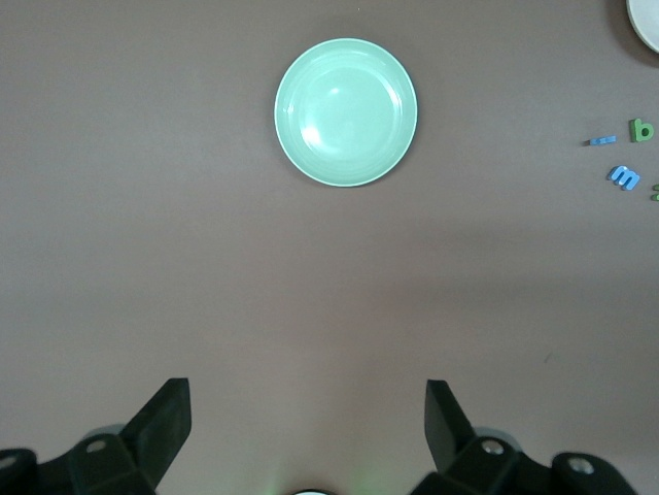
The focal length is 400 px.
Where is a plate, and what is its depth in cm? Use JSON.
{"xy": [346, 97], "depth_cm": 57.1}
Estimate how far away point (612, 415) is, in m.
0.649
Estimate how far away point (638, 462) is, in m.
0.662
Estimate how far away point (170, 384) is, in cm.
14.4
